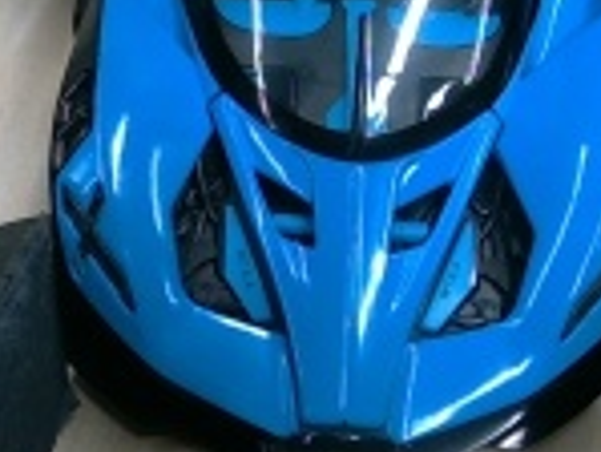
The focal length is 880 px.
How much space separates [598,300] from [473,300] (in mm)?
12

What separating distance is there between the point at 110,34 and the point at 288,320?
0.116ft

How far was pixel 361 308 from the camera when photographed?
0.275ft

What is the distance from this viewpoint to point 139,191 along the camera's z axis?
0.086 metres

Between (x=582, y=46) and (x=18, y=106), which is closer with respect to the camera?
(x=582, y=46)

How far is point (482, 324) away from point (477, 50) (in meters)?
0.028

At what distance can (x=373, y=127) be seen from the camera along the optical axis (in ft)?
0.289

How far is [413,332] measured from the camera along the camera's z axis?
0.086m

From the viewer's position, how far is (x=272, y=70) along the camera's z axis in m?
0.090

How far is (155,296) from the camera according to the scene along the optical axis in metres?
0.084

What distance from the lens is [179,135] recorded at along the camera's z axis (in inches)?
3.44

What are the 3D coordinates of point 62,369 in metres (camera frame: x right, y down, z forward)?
(-0.026, 0.015, 0.093)

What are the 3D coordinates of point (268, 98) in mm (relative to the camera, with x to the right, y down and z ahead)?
(-3, -13, 89)

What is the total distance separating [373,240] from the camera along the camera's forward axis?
0.085 meters

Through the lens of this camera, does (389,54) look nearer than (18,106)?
Yes

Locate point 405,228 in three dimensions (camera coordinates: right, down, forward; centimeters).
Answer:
(1.0, 0.0, 8.5)

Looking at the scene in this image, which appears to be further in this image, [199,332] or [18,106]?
[18,106]

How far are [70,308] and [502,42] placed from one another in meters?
0.052

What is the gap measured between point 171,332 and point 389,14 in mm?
39

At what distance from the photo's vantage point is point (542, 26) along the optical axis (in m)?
0.091

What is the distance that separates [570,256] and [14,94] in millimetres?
81
